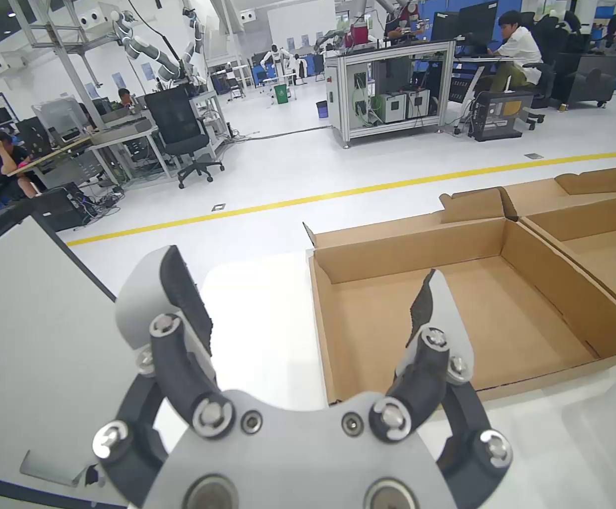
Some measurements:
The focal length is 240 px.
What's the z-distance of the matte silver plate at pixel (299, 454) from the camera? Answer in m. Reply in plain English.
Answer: The matte silver plate at pixel (299, 454) lies at roughly 0.05 m from the camera.
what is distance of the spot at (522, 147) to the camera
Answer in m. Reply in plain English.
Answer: The distance from the camera to the spot at (522, 147) is 2.30 m.
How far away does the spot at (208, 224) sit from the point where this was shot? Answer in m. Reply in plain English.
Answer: From where the picture was taken, the spot at (208, 224) is about 2.05 m away.
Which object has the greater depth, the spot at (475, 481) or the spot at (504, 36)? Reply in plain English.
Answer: Comparing the spot at (504, 36) and the spot at (475, 481), the more distant object is the spot at (504, 36).
